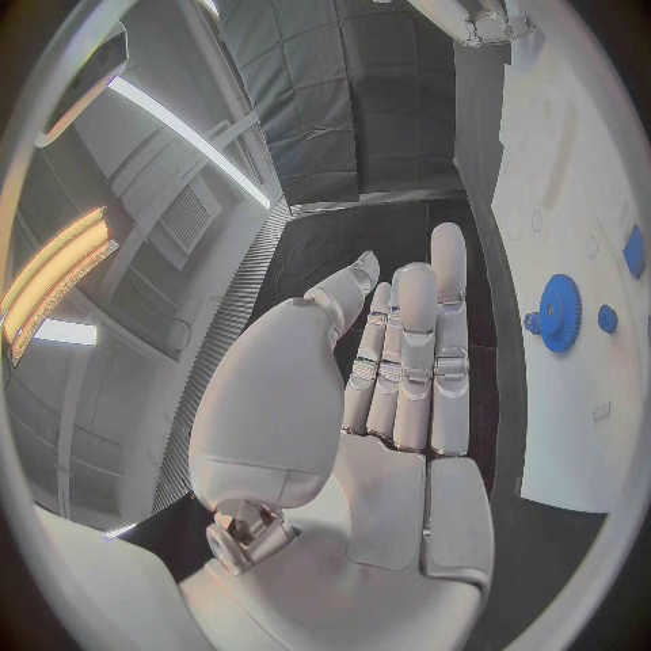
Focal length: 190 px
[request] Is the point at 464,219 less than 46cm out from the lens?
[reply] no
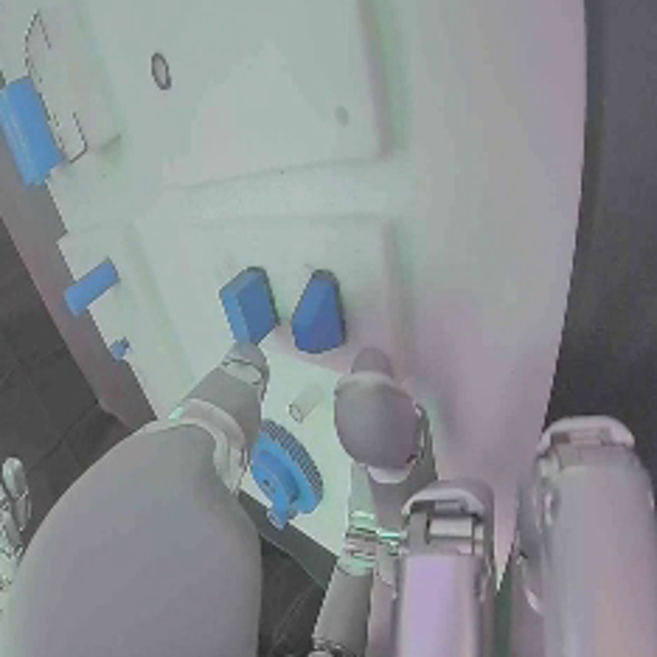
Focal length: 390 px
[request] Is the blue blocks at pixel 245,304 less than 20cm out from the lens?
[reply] yes
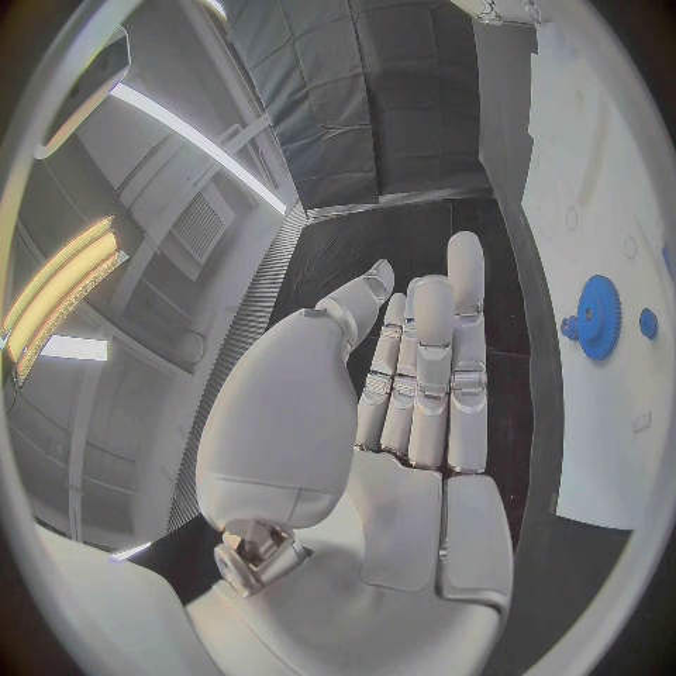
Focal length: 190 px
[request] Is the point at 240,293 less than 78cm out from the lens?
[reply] no
